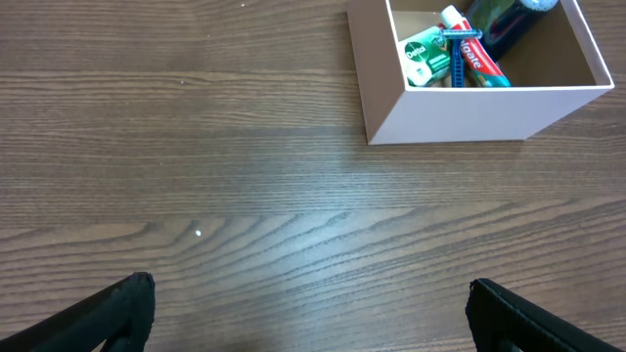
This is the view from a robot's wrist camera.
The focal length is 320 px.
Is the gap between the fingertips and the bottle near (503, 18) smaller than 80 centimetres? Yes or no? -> Yes.
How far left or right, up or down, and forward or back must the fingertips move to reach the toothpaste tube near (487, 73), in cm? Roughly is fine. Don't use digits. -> Nineteen centimetres to the right / two centimetres up / twenty-eight centimetres forward.
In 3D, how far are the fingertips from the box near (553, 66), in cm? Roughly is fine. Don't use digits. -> Thirty-six centimetres.
